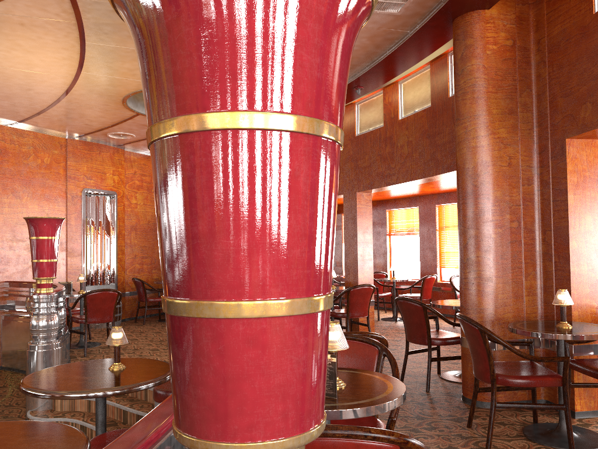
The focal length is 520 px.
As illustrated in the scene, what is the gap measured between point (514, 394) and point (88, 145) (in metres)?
7.60

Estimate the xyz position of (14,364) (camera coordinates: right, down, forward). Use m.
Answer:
(-4.02, 1.88, 7.32)

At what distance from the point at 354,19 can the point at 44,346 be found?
527cm

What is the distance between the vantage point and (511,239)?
13.5 ft

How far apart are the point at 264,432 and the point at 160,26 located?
52cm

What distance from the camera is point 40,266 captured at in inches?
202

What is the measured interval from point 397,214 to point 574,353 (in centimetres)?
681

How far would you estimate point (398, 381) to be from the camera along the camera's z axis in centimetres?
210

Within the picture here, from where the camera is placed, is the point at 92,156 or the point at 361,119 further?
the point at 92,156

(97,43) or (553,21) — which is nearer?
(553,21)

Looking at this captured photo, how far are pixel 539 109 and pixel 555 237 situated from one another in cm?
103

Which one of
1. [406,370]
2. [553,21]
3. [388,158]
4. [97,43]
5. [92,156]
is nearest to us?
[553,21]

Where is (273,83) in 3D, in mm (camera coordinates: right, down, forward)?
(-31, -178, 624)

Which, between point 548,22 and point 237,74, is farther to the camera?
point 548,22

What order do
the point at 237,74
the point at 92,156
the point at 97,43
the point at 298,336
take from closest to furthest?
the point at 237,74 < the point at 298,336 < the point at 97,43 < the point at 92,156

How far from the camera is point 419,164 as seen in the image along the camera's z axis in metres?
6.01

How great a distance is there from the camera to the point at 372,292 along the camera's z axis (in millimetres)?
6680

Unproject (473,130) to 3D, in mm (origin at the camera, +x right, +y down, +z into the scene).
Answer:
(1396, -813, 4146)

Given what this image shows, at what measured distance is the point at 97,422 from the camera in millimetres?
3005

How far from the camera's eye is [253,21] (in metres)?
0.61

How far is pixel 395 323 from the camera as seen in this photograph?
28.7ft

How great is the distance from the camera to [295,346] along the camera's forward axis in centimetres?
65

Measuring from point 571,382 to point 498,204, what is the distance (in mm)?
1398
